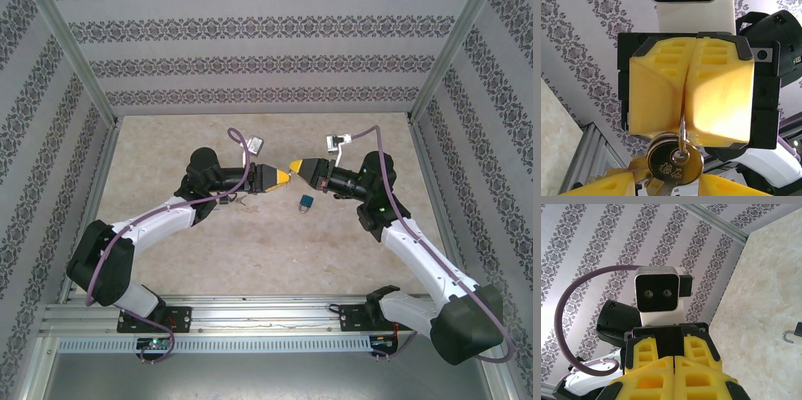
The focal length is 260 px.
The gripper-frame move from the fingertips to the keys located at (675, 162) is 3 mm right, 13 mm up and 2 mm back.
